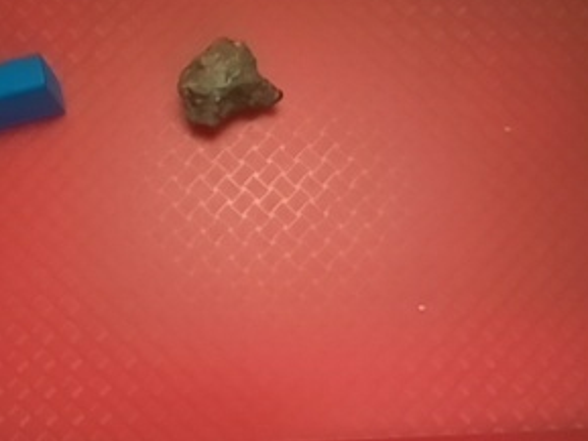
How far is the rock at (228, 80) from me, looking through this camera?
approx. 26.8 centimetres
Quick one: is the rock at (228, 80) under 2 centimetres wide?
no
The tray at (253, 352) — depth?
approx. 27.9 centimetres
